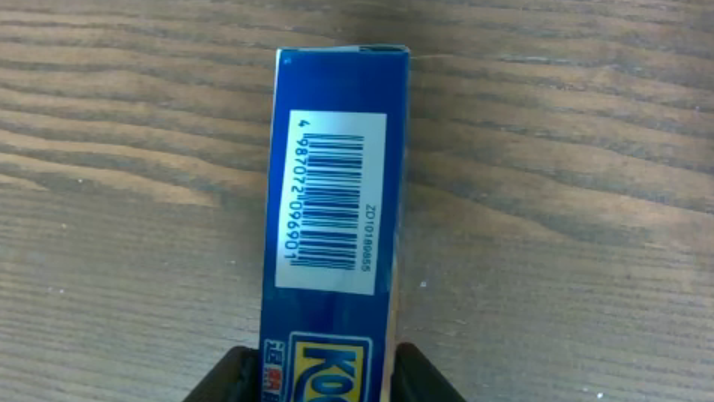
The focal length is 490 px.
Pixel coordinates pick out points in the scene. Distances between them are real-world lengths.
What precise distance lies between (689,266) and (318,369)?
0.561ft

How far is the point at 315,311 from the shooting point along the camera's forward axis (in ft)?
0.27

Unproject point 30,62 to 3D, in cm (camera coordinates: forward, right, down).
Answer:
(20.6, -14.8, -6.3)

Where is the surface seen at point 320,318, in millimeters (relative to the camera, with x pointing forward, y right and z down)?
(82, -6, 20)

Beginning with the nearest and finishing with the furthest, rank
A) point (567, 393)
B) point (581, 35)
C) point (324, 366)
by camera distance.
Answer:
point (324, 366) → point (567, 393) → point (581, 35)

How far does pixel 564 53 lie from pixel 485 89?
0.04m

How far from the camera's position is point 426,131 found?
201mm

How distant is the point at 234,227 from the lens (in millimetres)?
194

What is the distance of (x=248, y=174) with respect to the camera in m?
0.20

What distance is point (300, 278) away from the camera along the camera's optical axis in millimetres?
84

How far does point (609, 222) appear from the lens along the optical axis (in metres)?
0.20

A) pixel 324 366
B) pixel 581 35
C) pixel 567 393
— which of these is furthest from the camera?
pixel 581 35

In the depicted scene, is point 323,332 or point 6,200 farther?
point 6,200

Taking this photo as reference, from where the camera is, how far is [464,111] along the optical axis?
20.2cm

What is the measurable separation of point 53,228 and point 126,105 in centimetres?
6.1

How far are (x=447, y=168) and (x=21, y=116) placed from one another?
18.6cm

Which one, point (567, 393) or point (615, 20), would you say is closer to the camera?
point (567, 393)

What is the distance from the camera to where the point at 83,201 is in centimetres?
19.6

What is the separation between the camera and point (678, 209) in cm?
19.6

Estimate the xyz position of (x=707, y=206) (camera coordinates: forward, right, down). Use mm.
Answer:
(196, 132, 2)

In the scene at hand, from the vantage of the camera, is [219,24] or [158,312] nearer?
[158,312]

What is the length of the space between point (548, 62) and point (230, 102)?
0.13 m
